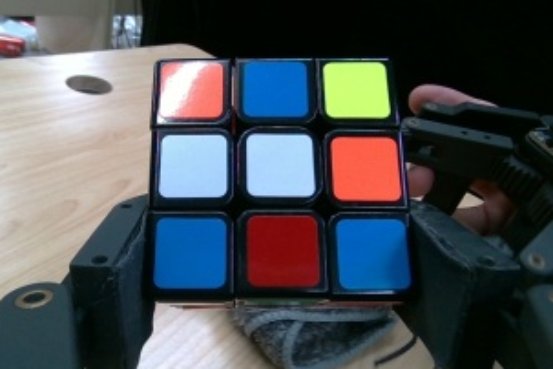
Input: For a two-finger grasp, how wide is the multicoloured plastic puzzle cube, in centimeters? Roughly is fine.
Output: 6 cm
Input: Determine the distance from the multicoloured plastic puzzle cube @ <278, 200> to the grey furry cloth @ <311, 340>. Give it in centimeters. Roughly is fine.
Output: 16 cm
